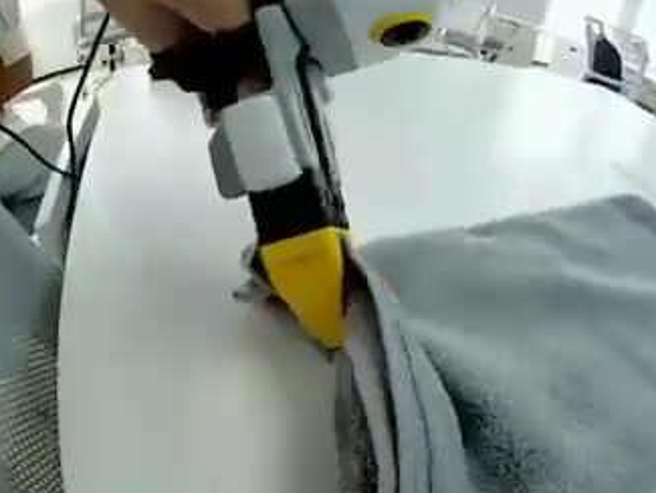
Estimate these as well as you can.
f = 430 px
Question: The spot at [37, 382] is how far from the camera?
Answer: Around 15.6 centimeters.

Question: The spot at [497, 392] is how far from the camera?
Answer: Around 14.4 centimeters.

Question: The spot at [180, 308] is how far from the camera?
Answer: Around 19.7 centimeters.

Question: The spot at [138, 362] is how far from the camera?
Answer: Around 16.9 centimeters.

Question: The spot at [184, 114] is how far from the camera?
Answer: Around 40.8 centimeters.

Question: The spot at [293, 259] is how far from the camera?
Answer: Around 14.9 centimeters.

